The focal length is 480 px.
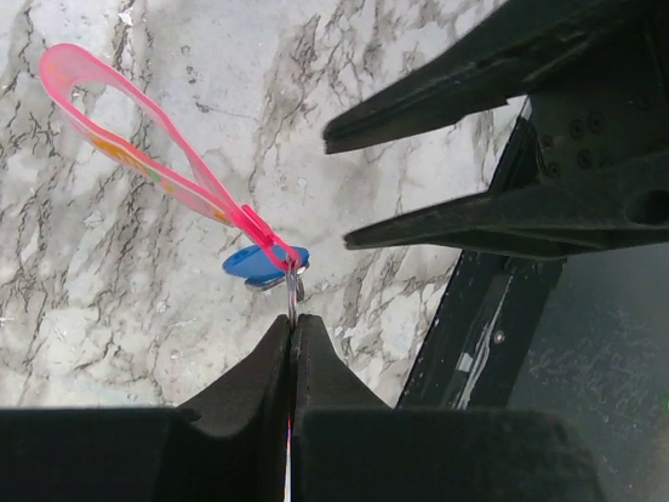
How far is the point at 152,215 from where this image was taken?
0.978ft

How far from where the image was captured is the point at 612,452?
22.23 inches

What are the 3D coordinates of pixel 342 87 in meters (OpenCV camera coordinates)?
(0.006, -0.121, 0.357)

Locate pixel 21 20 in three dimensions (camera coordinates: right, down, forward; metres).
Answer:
(-0.173, -0.127, 0.258)

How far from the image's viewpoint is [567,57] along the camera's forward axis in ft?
0.443

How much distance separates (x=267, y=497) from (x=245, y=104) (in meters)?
0.297

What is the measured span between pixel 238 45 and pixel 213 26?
0.019 metres

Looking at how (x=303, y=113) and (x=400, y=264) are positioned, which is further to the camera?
(x=400, y=264)

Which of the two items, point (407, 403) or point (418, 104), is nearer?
point (418, 104)

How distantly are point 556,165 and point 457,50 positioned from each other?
0.066 metres

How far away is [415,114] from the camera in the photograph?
0.464 ft

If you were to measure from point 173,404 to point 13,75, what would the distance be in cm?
21.8

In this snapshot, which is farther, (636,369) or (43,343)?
(636,369)

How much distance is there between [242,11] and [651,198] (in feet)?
0.943

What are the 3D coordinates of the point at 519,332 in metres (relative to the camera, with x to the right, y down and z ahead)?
(0.180, 0.080, 0.466)

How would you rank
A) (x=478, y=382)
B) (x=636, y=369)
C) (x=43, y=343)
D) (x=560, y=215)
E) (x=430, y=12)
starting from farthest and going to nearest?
(x=636, y=369), (x=478, y=382), (x=430, y=12), (x=43, y=343), (x=560, y=215)

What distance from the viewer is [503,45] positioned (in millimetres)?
120

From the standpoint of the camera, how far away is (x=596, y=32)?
122 millimetres

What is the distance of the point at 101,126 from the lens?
274 millimetres

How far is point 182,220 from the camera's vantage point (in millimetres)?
307

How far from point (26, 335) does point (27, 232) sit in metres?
0.060

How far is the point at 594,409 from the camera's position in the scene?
21.18 inches

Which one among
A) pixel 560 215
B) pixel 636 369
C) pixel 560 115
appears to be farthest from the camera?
pixel 636 369
